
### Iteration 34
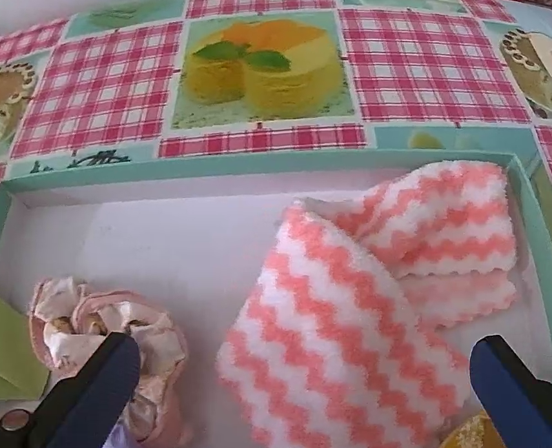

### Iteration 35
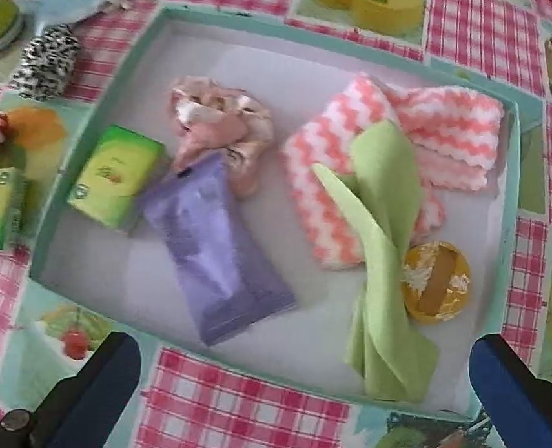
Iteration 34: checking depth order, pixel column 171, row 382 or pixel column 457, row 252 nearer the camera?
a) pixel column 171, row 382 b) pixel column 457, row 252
a
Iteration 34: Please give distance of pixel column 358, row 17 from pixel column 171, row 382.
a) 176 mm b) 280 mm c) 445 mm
b
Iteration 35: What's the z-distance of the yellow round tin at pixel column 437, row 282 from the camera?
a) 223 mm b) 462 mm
a
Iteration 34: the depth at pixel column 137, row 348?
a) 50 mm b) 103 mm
b
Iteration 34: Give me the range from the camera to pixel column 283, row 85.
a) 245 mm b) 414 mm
a
